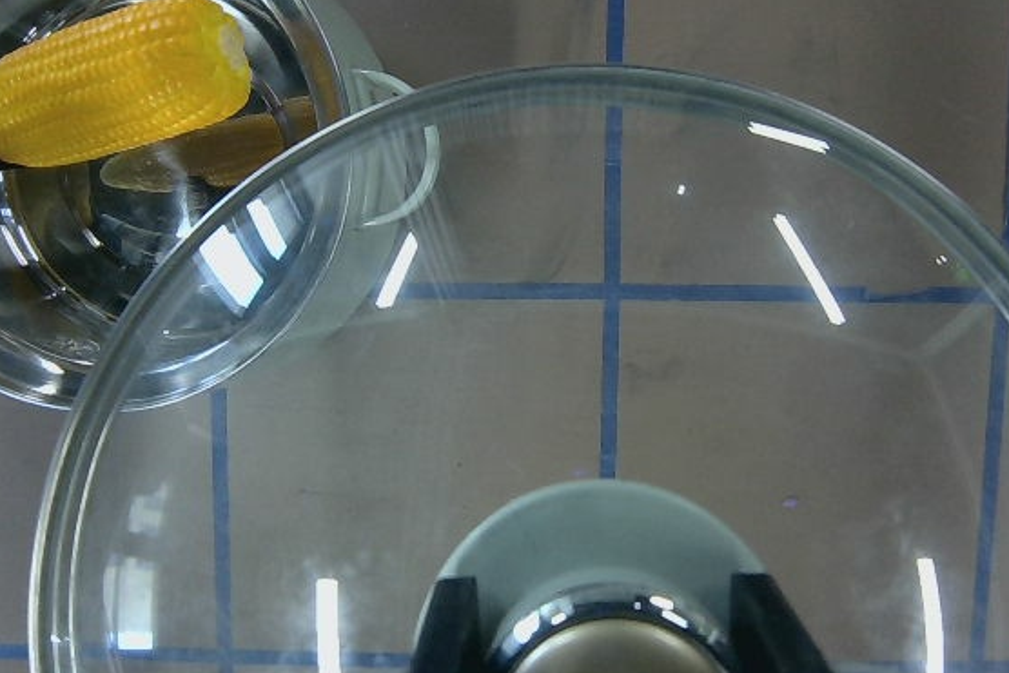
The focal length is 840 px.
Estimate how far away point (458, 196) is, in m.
0.409
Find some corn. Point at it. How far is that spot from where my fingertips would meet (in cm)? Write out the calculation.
Where the fingertips would meet: at (603, 621), depth ≈ 16.0 cm
Corn: at (149, 71), depth ≈ 33.6 cm
Forward = object depth - fingertip depth = 33.6 - 16.0 = 17.6 cm
Right of the fingertips ≈ -17.0 cm
Down from the fingertips ≈ -15.4 cm
Straight-line distance = √(forward² + right² + down²) = √(17.6² + (-17.0)² + (-15.4)²) = 28.9 cm
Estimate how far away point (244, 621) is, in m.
0.460
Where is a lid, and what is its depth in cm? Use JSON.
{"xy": [674, 283], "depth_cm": 48.4}
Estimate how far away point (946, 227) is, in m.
0.185
